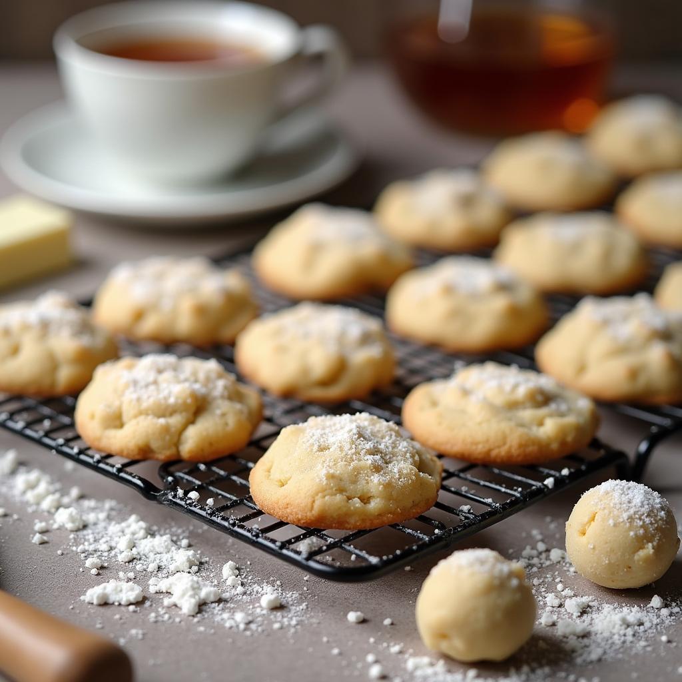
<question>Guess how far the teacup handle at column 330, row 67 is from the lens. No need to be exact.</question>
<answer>Roughly 685 mm from the viewpoint.</answer>
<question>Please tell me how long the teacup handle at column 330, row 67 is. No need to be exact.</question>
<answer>Roughly 45 mm.</answer>
